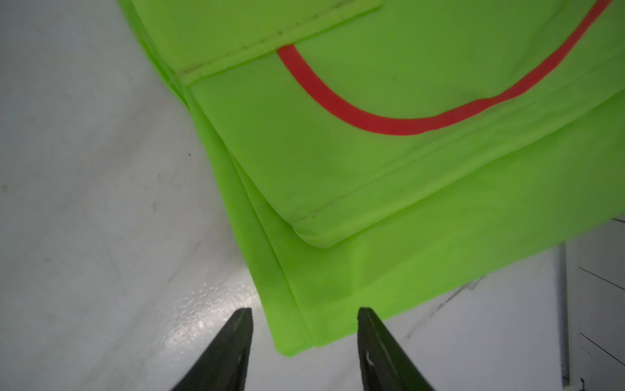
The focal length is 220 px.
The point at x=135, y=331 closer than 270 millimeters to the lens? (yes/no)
Yes.
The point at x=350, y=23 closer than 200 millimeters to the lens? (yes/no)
Yes.
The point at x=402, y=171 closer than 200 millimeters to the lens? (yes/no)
Yes.
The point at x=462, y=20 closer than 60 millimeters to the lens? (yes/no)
No.
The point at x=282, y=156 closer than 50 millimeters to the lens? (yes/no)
No.
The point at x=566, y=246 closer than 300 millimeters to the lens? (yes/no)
Yes.
